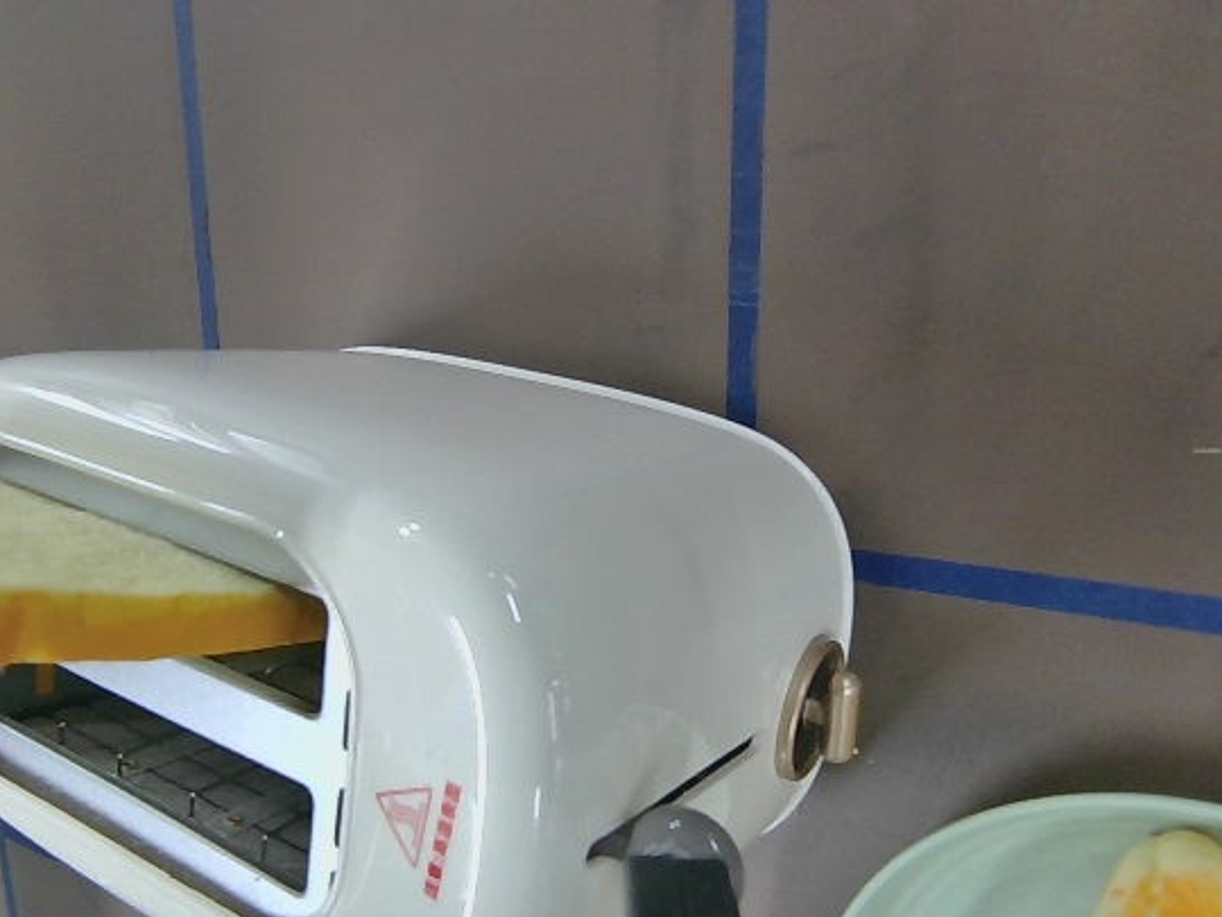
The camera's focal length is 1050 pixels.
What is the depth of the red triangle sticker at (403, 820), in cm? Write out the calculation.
Real size: about 1.3 cm
Edge pixels: (403, 789), (403, 854)
Size in pixels = 854 - 789 = 65 px
Depth = focal length * real size / size in pixels = 1050 * 1.3 / 65 = 21.0 cm
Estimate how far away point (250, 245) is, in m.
0.422
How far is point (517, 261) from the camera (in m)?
0.357
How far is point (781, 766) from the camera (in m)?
0.271
